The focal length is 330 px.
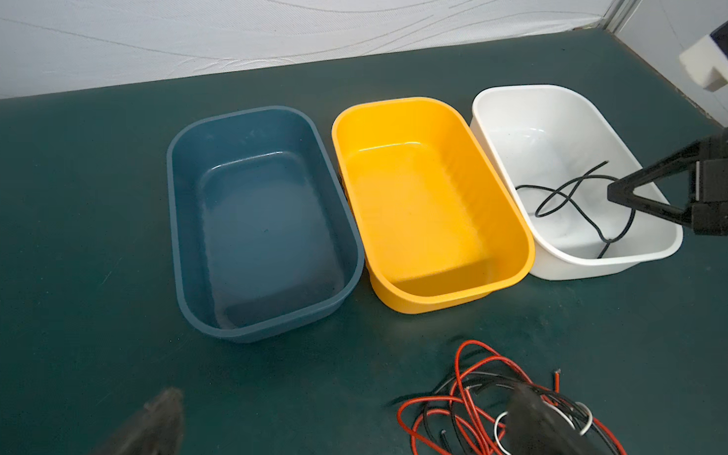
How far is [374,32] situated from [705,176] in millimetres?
464

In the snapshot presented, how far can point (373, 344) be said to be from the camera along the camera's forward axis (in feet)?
1.07

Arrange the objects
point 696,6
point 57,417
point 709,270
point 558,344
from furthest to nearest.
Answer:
1. point 696,6
2. point 709,270
3. point 558,344
4. point 57,417

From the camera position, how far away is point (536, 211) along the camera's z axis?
0.42 meters

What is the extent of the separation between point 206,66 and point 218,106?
0.246ft

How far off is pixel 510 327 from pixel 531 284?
0.06 meters

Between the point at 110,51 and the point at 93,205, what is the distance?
20.7 centimetres

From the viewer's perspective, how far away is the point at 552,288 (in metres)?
0.38

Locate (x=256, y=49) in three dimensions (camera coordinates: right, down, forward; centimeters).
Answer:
(-16.9, -26.0, 50.2)

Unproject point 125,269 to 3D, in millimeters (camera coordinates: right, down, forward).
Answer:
(-253, 42, 336)

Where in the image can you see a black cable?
(561, 197)

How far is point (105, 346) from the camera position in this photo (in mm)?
297

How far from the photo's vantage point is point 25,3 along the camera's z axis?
35.5 centimetres

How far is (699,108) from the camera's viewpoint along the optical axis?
1.851 ft

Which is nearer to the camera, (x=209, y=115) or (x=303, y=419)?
(x=303, y=419)

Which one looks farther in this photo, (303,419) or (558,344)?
(558,344)

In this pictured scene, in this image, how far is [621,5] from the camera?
665 millimetres

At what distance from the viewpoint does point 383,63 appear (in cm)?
56.0
